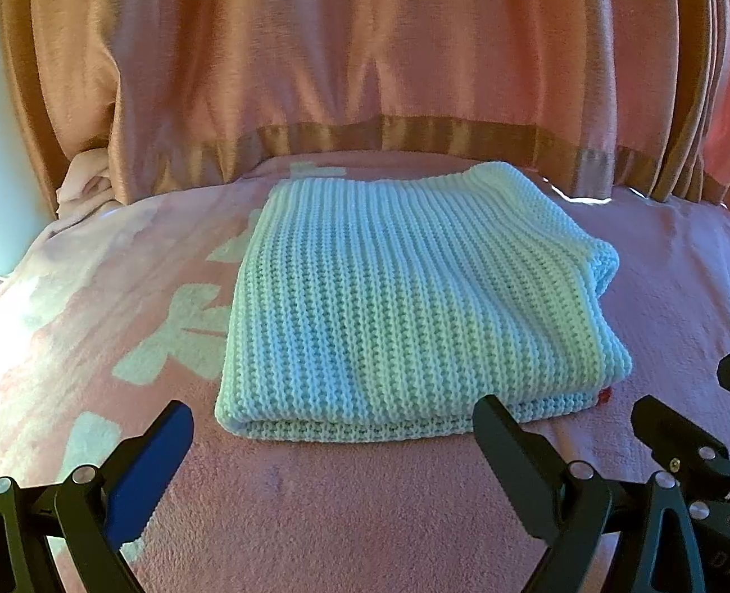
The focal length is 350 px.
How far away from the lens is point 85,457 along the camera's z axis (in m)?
0.143

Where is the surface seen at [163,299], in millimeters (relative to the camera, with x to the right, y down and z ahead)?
(-175, 1, 264)

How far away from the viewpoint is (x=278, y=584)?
106mm

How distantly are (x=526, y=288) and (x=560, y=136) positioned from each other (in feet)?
1.219

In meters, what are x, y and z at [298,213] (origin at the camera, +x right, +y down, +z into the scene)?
(-0.046, -0.059, 0.236)

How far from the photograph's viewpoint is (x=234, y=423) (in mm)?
152

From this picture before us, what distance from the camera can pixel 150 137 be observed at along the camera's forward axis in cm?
39.7

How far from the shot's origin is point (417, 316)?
0.536 ft

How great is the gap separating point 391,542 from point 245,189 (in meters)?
0.442

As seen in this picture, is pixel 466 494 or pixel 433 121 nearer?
pixel 466 494

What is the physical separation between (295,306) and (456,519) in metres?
0.131

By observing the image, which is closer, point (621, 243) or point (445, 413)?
point (445, 413)

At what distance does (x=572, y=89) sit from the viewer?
345 mm

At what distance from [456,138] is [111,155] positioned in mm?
538

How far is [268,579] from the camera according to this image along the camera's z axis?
0.107 m

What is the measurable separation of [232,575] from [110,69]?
1.706ft

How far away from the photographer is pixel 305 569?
0.112 metres

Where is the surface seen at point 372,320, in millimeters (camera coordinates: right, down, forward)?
(4, 12, 167)

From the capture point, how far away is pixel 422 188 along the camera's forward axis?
0.275 m

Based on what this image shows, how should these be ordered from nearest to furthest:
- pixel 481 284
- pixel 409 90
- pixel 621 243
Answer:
1. pixel 481 284
2. pixel 621 243
3. pixel 409 90

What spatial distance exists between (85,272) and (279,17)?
40.7 centimetres

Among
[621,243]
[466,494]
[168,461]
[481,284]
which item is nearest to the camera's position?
[168,461]

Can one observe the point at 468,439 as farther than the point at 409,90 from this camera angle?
No
